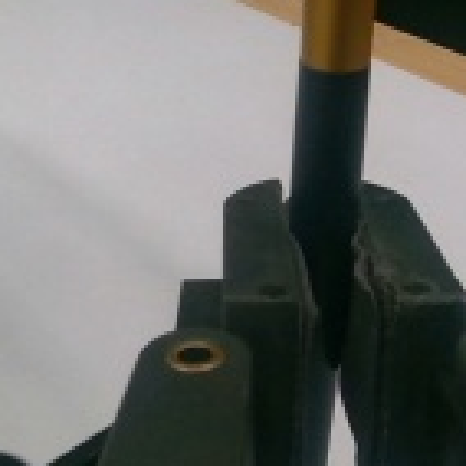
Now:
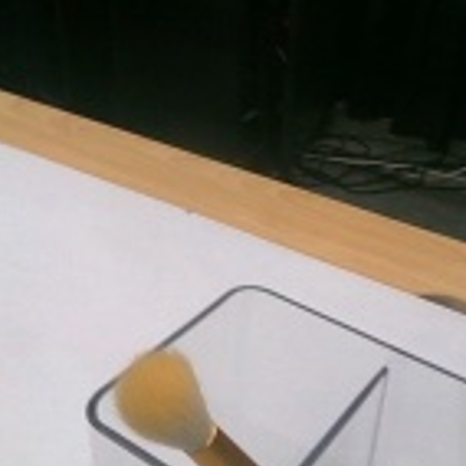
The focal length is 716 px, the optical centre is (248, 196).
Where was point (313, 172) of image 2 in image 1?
out of view
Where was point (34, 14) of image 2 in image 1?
out of view
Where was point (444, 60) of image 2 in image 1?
out of view
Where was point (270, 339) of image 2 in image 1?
out of view
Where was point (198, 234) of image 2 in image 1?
out of view
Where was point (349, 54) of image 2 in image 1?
out of view
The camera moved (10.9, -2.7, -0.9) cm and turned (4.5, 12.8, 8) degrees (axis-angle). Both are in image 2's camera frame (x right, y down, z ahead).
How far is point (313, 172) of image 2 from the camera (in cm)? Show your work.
Same point in image 1: out of view, so can't triangulate
Estimated depth ~ 200.4 cm
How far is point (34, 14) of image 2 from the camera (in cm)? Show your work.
Same point in image 1: out of view, so can't triangulate
Estimated depth ~ 147.1 cm
